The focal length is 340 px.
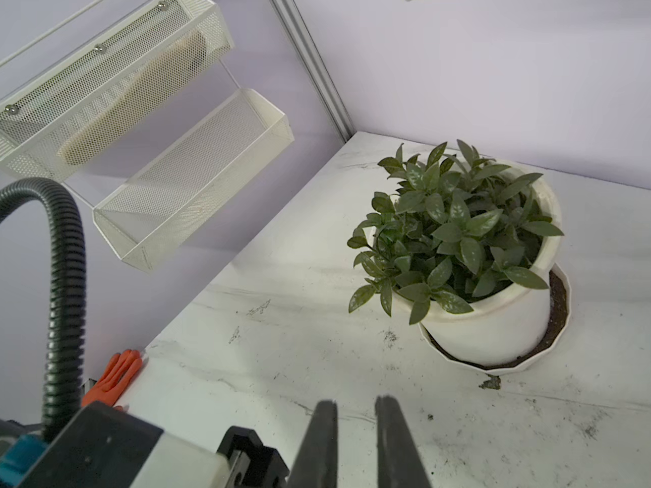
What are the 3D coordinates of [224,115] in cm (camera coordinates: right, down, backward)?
(-18.5, -22.6, -63.9)

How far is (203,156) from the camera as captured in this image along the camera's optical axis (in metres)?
0.635

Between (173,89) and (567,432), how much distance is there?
0.603 metres

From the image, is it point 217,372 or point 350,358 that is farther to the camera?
point 217,372

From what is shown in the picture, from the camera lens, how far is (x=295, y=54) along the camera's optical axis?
69.9 cm

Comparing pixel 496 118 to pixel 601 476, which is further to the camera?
pixel 496 118

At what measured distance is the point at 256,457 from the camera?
184 mm

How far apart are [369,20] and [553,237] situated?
0.448 meters

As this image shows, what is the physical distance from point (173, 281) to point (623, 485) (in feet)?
2.357

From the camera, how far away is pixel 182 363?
609 mm

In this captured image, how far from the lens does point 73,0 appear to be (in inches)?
19.83

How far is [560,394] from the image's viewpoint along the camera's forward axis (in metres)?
0.300

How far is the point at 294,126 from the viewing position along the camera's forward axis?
2.465ft

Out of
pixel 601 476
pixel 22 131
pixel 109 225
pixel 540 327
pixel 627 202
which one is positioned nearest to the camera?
pixel 601 476

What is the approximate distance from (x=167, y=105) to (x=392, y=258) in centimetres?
52.2

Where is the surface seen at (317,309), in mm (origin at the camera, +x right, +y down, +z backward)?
(-10, 91, -521)

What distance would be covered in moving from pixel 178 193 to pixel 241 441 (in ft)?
1.733

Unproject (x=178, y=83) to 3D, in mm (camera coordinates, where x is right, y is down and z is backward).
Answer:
(-211, -220, -500)

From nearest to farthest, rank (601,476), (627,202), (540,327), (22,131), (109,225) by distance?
(601,476) < (540,327) < (627,202) < (22,131) < (109,225)

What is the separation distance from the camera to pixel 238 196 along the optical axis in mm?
739

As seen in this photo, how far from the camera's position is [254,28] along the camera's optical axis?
643mm

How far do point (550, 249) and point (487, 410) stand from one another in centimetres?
17.3

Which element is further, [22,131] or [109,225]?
[109,225]
